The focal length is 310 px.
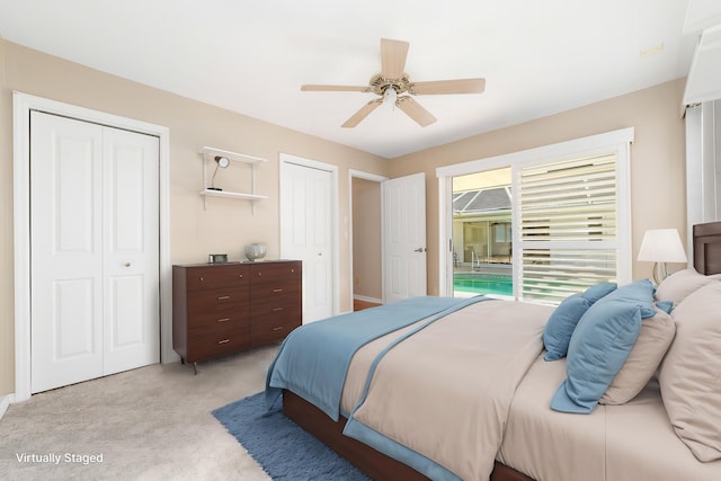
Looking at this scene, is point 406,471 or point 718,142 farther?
point 718,142

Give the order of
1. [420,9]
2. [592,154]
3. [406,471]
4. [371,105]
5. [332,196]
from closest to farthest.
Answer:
1. [406,471]
2. [420,9]
3. [371,105]
4. [592,154]
5. [332,196]

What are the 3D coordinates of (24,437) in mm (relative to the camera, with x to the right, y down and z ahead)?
(-1976, 1158, 1814)

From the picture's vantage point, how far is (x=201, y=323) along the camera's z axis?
2738 millimetres

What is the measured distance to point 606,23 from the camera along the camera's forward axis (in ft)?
6.91

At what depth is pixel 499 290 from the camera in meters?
8.73

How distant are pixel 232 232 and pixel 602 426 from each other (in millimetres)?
3364

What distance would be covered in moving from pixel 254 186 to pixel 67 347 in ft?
7.17

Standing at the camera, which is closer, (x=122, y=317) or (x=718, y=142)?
(x=718, y=142)

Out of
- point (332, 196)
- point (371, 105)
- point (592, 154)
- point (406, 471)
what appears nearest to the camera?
point (406, 471)

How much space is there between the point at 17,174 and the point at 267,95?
80.0 inches

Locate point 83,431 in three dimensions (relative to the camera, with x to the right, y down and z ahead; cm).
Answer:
(-167, 116, 187)

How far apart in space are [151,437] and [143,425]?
7.1 inches

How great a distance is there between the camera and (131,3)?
1.94 meters

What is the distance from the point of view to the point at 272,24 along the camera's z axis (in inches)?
82.7

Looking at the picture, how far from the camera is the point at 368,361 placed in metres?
1.47

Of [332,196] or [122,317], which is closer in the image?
[122,317]

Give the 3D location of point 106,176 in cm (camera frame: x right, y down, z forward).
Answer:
(-221, -56, 268)

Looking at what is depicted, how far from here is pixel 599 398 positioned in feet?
3.36

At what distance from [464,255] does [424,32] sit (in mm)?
10728

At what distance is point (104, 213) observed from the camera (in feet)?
8.75

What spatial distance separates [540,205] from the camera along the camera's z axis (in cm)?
367

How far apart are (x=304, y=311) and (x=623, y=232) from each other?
369 cm
